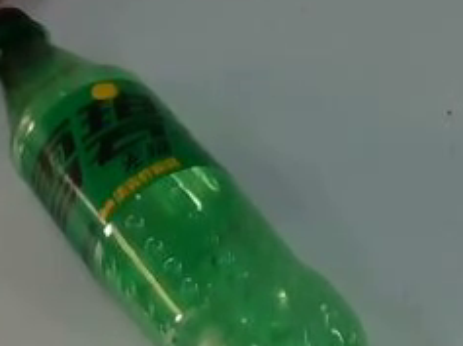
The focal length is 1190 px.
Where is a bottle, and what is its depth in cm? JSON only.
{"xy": [264, 343], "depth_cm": 40.9}
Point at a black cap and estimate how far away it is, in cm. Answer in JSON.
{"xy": [8, 30], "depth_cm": 52.3}
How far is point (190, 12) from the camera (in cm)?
58.2
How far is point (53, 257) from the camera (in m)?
0.491
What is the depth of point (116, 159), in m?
0.449
